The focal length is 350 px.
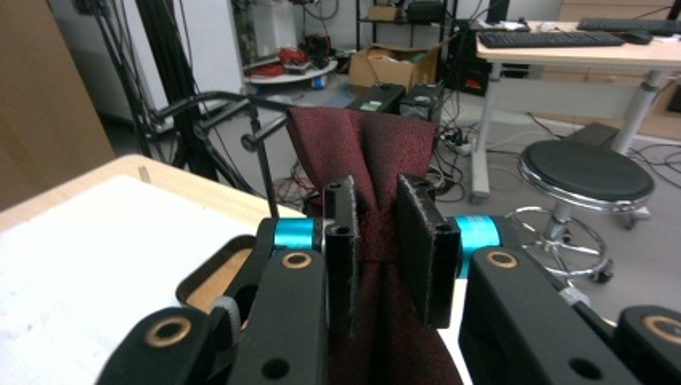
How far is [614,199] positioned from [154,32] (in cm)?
139.3

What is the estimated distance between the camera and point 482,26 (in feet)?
4.549

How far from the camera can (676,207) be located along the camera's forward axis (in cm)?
149.4

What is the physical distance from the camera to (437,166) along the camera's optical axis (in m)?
1.814

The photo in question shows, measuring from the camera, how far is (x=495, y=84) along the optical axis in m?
1.535

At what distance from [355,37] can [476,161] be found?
1.898 meters

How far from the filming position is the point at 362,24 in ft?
10.024

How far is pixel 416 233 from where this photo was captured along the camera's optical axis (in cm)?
8.6

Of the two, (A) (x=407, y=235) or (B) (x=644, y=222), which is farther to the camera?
(B) (x=644, y=222)

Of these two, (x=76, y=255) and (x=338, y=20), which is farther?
(x=338, y=20)

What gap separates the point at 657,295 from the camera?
1127 millimetres

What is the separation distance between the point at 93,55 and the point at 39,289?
6.542 ft

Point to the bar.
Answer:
(217,101)

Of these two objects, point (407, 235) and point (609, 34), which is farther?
point (609, 34)

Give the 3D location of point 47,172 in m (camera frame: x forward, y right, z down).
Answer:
(1.563, -1.321, -0.088)

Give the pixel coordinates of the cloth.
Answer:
(365,145)

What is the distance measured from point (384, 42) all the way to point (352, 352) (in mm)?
3298

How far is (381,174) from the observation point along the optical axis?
0.406ft

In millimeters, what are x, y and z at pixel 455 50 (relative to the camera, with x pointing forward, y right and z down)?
(2482, 822, -1011)
